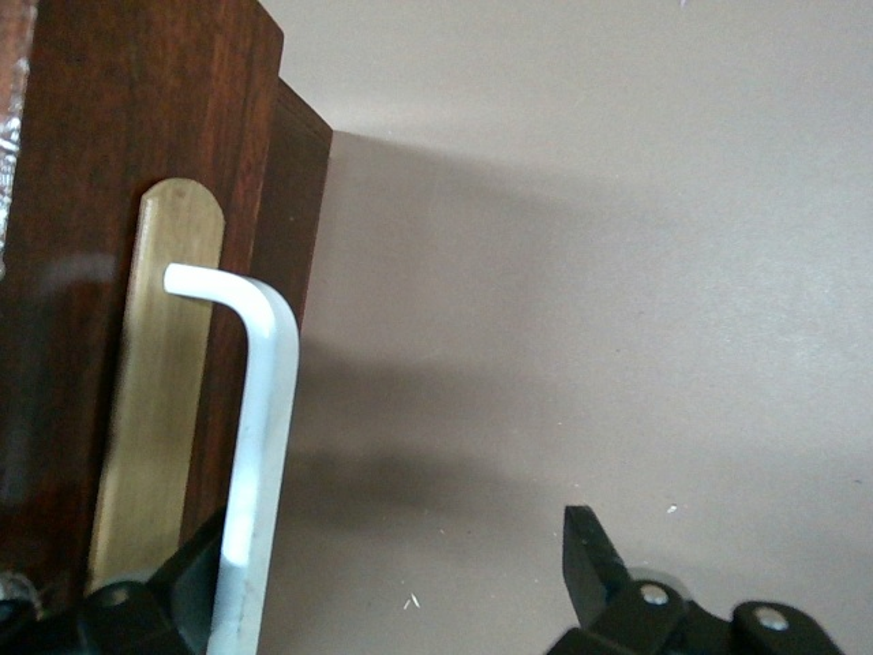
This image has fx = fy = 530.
* **gripper lateral delta to the white handle:** 3.0 cm left.
* **the white handle up/down from approach axis (gripper frame):** 7.0 cm up.
